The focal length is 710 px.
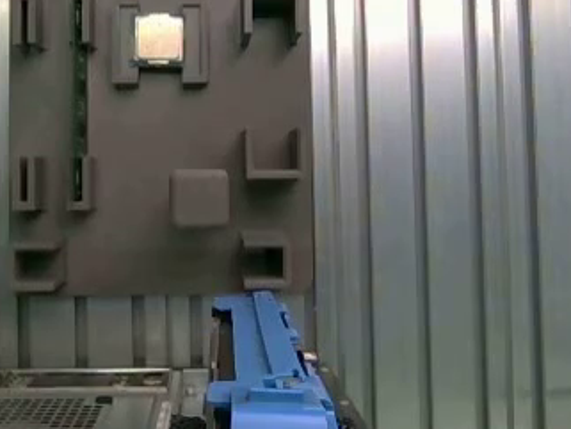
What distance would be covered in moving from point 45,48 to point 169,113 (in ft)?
0.315

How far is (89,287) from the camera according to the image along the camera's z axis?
0.475 m

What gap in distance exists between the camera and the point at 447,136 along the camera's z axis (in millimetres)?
504

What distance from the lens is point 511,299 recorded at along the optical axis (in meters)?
0.515

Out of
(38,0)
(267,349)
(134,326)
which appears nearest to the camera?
(267,349)

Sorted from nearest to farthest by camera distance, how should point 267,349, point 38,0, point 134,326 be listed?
1. point 267,349
2. point 38,0
3. point 134,326

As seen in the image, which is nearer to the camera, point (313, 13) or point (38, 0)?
point (38, 0)

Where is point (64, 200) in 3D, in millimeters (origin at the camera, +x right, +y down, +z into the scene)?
(-150, -10, 469)

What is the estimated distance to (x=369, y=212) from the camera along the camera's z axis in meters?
0.501

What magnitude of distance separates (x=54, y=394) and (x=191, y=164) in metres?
0.169

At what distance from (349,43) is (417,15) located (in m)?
0.053

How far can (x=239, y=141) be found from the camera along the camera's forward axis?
1.578ft

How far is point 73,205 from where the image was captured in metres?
0.450

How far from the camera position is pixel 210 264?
1.591ft

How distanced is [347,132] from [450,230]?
3.93 inches

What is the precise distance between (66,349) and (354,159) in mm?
239

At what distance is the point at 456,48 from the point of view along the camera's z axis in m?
0.502

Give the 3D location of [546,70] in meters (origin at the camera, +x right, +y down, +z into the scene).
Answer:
(0.186, -0.104, 0.510)

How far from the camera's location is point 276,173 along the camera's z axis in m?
0.448

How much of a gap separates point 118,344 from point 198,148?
0.145m

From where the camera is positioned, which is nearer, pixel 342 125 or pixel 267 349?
pixel 267 349

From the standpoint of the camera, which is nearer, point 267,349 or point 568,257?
point 267,349

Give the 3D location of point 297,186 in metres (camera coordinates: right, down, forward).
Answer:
(0.008, -0.020, 0.488)
